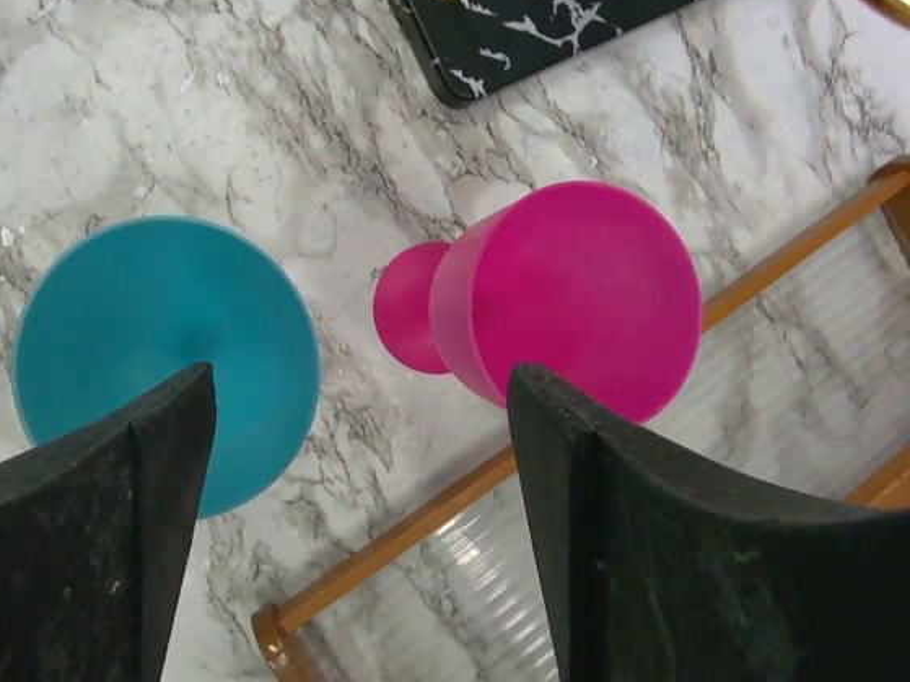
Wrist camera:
**Question:** In a straight line, how far is the wooden rack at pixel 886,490 from the fingertips?
**Answer:** around 8.6 inches

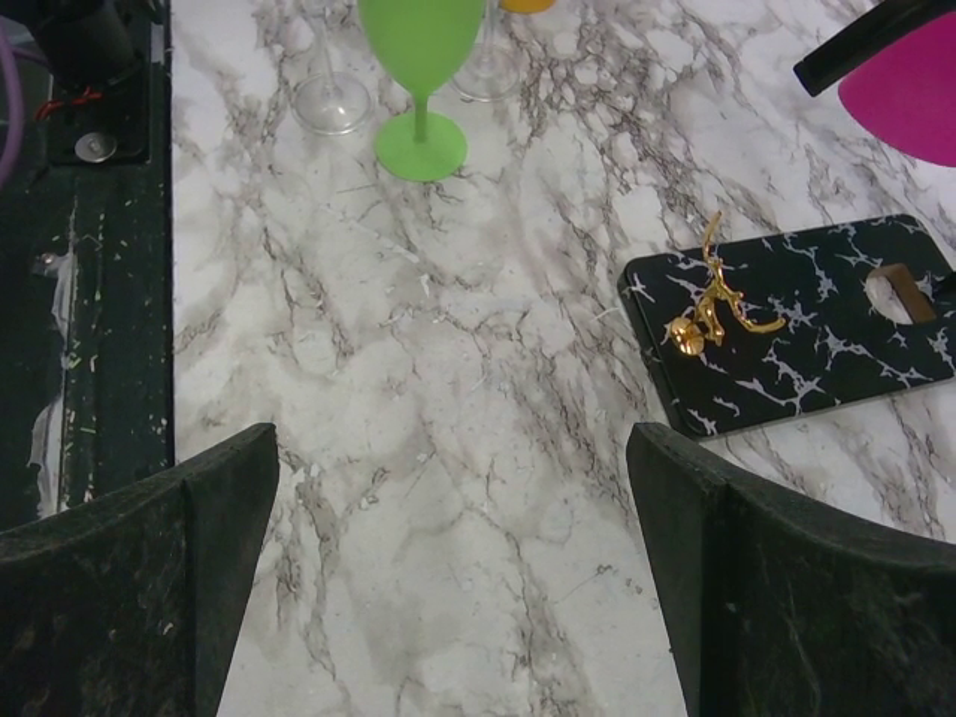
**Question:** In a straight line, how far is the gold hook from the fingertips?
**Answer:** around 11.8 inches

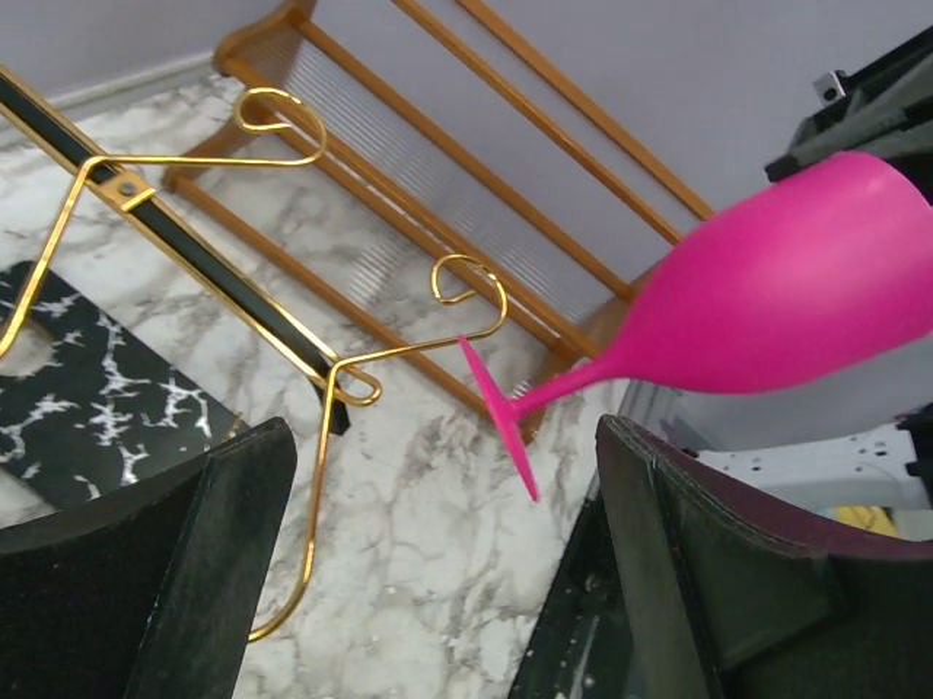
**Question:** In a straight line, how far is the gold hook at pixel 322,440 from the fingertips?
**Answer:** around 5.2 inches

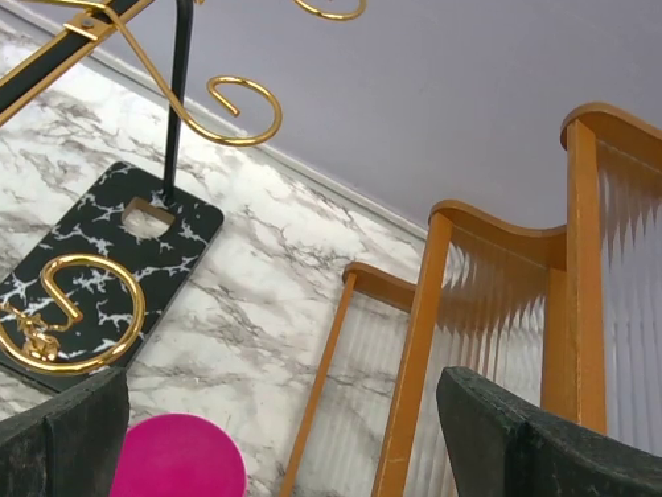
**Question:** In a straight line, how far is the gold hook at pixel 353,15 from the fingertips?
**Answer:** around 12.4 inches

